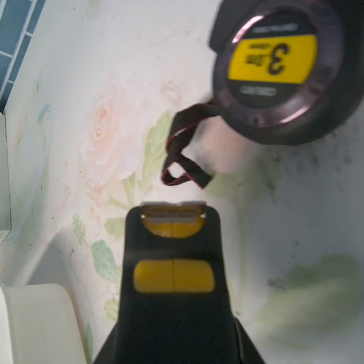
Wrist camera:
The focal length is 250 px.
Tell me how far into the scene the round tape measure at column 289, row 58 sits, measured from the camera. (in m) 0.10
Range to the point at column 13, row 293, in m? 0.22
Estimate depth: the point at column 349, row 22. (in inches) 3
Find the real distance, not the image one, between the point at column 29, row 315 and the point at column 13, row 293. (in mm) 25
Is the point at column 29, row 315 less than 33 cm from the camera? yes
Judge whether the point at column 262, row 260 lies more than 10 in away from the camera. no
